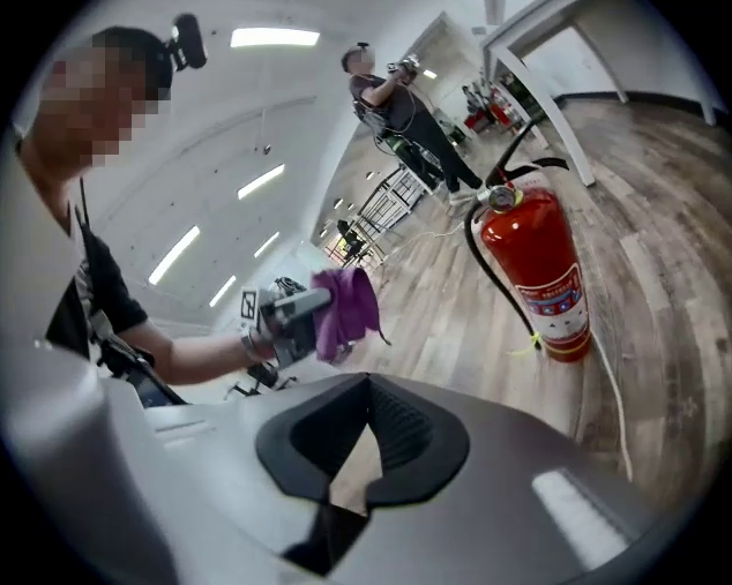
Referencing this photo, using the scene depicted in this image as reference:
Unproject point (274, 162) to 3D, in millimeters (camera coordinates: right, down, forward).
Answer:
(-2338, -3286, 3496)

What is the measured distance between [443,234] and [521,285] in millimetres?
1347

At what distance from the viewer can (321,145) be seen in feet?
11.53

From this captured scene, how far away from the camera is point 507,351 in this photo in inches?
16.86

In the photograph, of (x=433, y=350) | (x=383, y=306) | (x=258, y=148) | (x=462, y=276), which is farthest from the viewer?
(x=258, y=148)

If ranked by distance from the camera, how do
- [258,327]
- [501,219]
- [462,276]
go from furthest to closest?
[462,276], [258,327], [501,219]

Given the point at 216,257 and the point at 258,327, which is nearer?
the point at 258,327

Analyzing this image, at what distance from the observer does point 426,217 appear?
7.578ft

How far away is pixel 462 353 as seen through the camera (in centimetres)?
56.8

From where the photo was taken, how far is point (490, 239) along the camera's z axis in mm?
219

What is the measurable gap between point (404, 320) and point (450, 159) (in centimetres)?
127.6

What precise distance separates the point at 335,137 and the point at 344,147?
0.33 metres

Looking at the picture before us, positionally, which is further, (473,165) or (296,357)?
(473,165)

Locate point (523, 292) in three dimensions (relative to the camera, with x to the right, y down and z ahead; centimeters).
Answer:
(26.8, 0.1, 23.5)

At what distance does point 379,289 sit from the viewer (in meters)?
1.89

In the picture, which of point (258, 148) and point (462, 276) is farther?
point (258, 148)

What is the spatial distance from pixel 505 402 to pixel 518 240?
431 mm

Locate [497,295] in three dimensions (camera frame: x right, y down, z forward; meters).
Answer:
(0.512, 0.015, 0.585)

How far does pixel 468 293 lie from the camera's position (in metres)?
0.73

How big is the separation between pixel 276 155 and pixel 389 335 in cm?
489.0

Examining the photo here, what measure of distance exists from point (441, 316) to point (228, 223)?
550.9 centimetres

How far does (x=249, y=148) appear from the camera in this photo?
2.64 meters

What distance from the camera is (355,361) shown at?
4.010 ft
